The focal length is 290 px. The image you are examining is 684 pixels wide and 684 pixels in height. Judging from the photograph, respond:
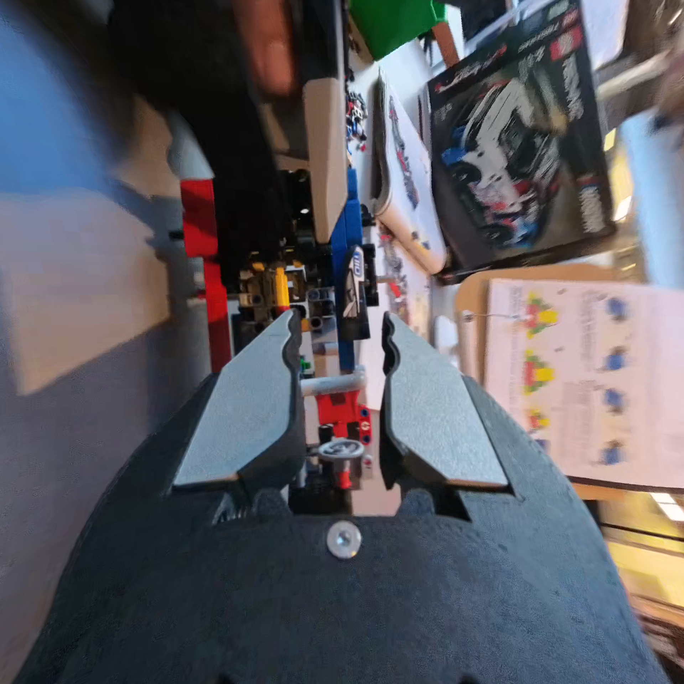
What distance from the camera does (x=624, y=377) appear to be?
0.414m

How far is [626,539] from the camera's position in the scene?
3.965 metres

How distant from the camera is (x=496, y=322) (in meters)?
0.438

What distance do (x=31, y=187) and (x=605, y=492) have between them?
2.119 feet

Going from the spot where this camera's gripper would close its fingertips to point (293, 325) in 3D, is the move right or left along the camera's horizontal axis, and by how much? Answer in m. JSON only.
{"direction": "left", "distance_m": 0.020}

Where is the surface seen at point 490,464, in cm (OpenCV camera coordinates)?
(3.4, 2.8, 6.7)

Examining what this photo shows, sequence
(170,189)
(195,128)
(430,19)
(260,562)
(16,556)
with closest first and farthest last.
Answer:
1. (260,562)
2. (195,128)
3. (16,556)
4. (170,189)
5. (430,19)

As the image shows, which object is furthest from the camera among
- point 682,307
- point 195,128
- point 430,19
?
point 682,307

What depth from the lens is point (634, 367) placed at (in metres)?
0.415

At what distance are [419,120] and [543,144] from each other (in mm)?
232

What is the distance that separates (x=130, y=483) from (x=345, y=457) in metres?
0.087

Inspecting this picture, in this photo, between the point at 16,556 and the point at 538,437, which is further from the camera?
the point at 538,437

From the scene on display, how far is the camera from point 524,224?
0.482m

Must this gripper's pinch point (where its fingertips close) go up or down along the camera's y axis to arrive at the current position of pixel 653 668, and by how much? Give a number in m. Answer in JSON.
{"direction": "down", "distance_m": 0.060}

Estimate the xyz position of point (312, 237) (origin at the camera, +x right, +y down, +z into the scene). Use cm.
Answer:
(-1.4, -5.1, 14.0)

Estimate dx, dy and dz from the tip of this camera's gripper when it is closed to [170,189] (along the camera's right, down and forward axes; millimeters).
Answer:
(-107, -81, 27)

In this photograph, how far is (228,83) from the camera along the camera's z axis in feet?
0.238

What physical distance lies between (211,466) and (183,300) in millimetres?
143

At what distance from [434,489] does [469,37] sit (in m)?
3.603

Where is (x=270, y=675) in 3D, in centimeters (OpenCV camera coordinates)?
(-0.9, 4.3, 3.7)

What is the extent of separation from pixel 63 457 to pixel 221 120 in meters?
0.154

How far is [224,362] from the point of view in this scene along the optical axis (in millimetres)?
142

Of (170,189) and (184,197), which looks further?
(170,189)

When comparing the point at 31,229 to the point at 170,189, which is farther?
the point at 170,189

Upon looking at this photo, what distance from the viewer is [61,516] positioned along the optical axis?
0.416ft

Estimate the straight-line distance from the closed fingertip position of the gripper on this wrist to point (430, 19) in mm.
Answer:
477

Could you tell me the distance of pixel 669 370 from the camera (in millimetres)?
415
